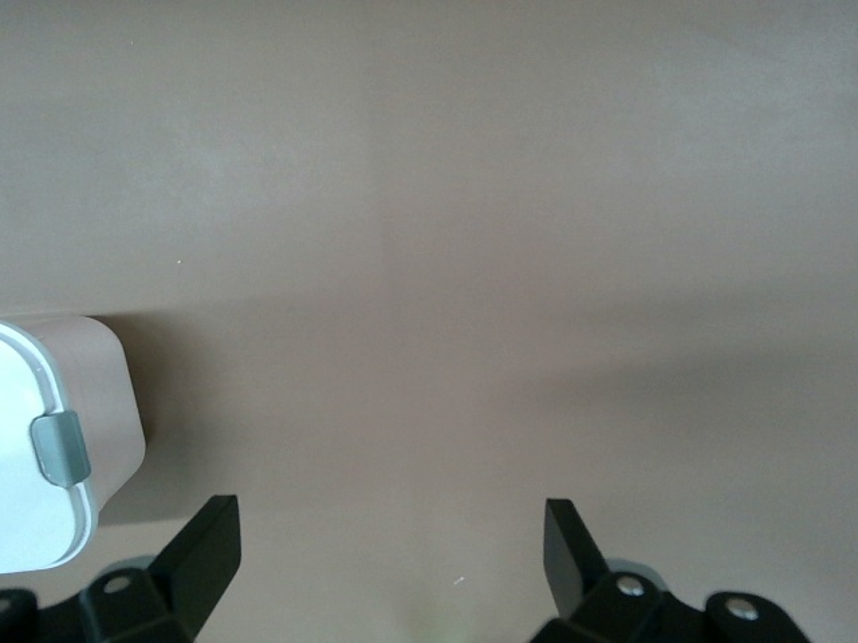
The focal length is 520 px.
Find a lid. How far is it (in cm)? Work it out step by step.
Location: (48, 509)
Edges: (48, 354), (48, 567)
Apparent size = 567 - 354 = 213 px
Real size ~ 19.4 cm
Depth = focal length * real size / apparent size = 520 * 19.4 / 213 = 47.4 cm
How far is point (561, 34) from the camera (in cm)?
50.3
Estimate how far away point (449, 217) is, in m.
0.543
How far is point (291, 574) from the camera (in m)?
0.643
